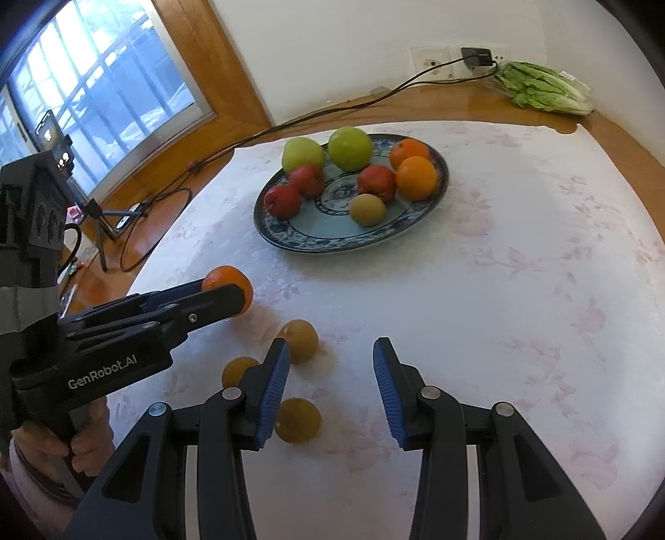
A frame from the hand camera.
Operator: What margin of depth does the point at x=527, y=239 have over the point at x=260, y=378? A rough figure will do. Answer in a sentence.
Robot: Relative to the point at x=260, y=378, the point at x=527, y=239 is further back by 2 inches.
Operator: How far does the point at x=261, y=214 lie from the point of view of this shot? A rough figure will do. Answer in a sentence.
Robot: Relative to the camera, the point at x=261, y=214 sits at a depth of 9 inches.
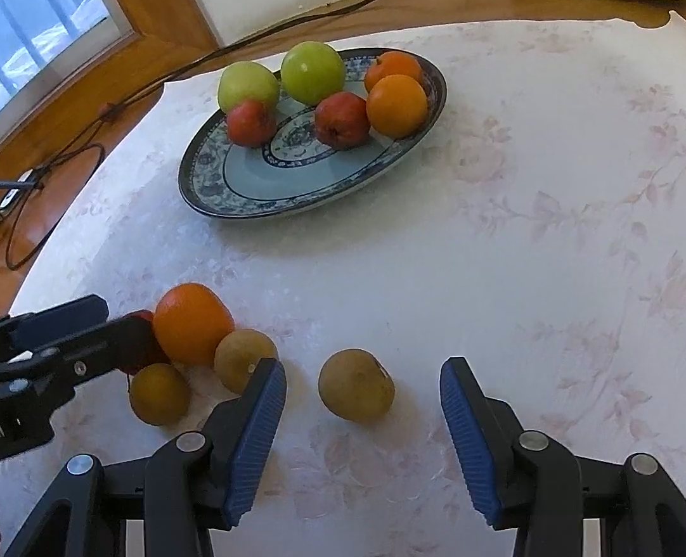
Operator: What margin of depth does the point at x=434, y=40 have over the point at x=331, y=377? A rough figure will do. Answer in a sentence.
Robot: Relative to the point at x=331, y=377, the point at x=434, y=40 is further back by 6 inches.
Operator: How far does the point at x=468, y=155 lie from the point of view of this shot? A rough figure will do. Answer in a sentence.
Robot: Relative to the camera, the point at x=468, y=155 sits at a depth of 7 inches.
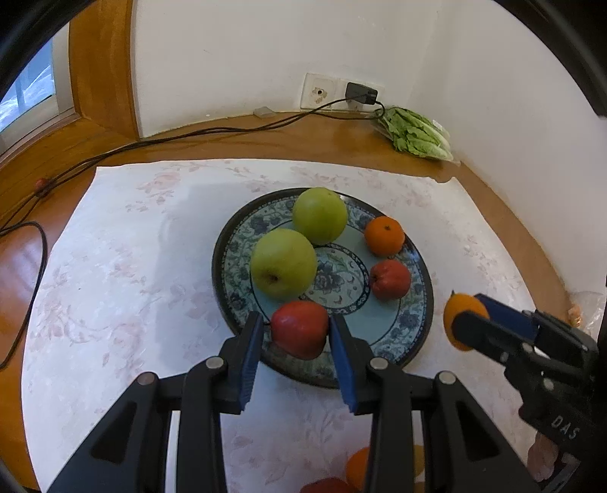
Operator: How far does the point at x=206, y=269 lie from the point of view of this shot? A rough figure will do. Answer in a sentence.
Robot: Relative to the camera, the point at x=206, y=269 sits at a depth of 7 inches.
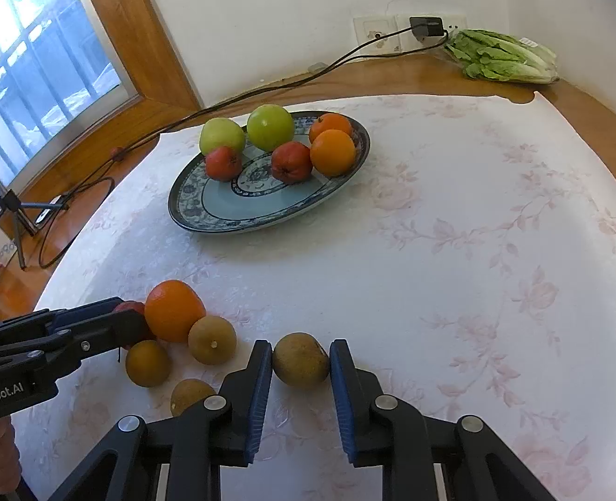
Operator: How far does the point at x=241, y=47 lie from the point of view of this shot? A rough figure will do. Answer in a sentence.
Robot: Relative to the camera, the point at x=241, y=47 sits at a depth of 17 inches.
